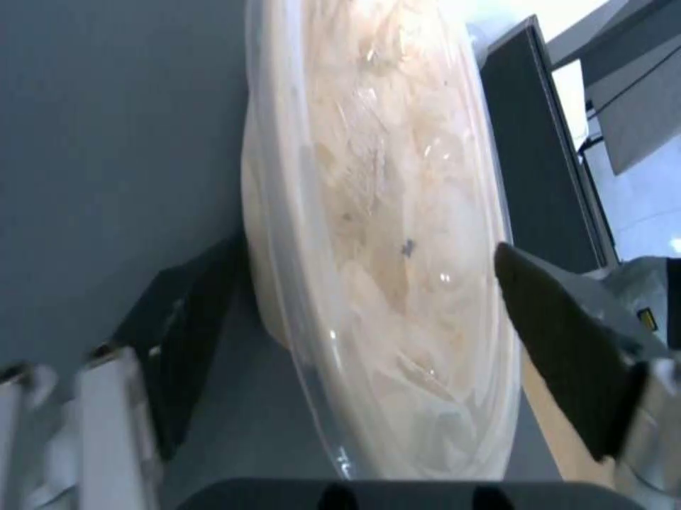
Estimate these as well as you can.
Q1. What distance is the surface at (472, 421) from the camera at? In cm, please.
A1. Approx. 11.4 cm

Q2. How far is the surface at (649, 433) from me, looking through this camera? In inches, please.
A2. Approx. 2.9 in

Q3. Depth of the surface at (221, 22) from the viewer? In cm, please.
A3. Approx. 15.4 cm

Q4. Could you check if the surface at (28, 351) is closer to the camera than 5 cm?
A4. No

